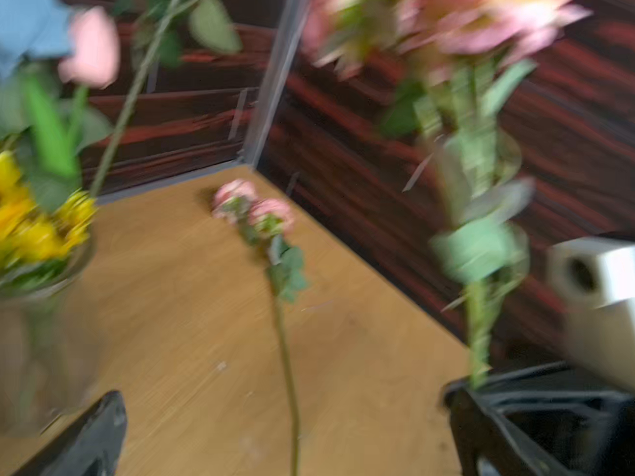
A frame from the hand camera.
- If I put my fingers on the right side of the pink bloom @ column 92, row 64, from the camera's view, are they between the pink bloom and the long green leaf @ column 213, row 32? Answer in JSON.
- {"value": "yes"}
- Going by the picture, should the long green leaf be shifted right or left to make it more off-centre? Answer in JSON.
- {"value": "left"}
